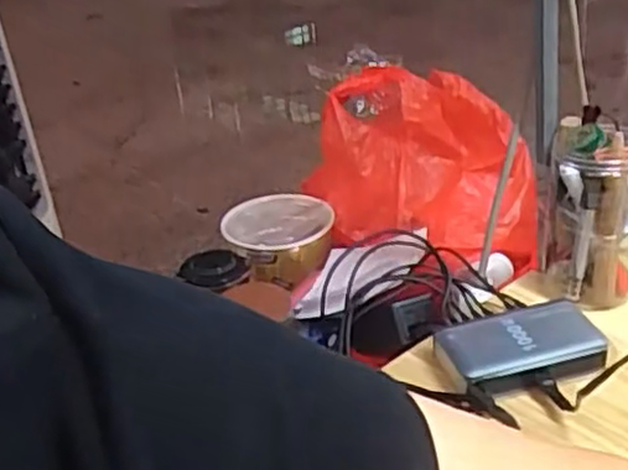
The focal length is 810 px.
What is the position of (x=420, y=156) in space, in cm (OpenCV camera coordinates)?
(13.9, -10.3, 105.8)

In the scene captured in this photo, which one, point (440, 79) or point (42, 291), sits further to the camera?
point (440, 79)

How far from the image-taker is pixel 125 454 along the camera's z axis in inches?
7.53

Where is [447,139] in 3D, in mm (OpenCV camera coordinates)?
(172, -124, 1041)

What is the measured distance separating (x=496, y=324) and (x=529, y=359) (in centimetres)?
4.6

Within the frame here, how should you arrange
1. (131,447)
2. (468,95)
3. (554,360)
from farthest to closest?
1. (468,95)
2. (554,360)
3. (131,447)

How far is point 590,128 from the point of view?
69.8 cm

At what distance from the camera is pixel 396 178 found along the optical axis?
1.046 m

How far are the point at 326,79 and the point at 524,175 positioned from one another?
0.305 metres

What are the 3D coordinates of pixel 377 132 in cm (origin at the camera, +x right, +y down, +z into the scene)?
(8.3, -13.4, 106.6)

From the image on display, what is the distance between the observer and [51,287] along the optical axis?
0.659 ft

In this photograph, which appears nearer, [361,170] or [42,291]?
[42,291]

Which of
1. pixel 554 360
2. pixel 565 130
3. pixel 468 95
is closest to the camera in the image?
pixel 554 360

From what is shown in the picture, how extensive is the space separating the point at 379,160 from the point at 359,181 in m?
0.038

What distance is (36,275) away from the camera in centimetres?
20.2

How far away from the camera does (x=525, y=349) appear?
0.661 meters

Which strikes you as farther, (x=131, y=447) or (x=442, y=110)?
(x=442, y=110)

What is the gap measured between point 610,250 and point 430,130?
377mm

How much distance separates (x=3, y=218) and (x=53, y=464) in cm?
6.5

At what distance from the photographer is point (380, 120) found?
106.4 cm

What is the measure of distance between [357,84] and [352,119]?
1.93 inches

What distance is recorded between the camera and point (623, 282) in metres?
0.758

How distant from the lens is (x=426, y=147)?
1.055 m
